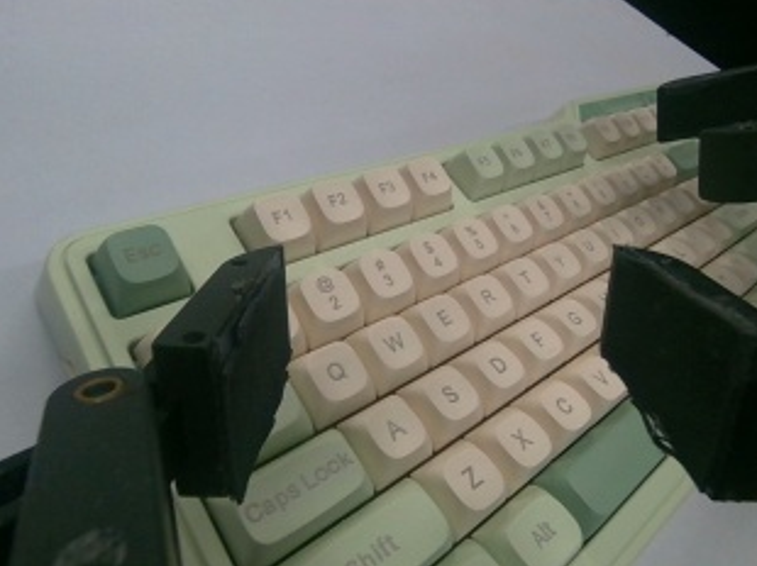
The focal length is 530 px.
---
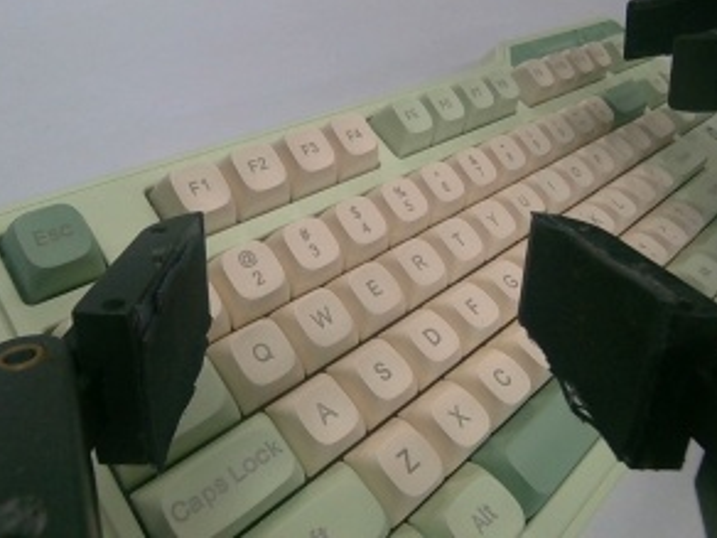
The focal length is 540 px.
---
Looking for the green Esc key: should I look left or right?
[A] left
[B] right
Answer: A
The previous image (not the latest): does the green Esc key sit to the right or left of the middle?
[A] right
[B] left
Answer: B
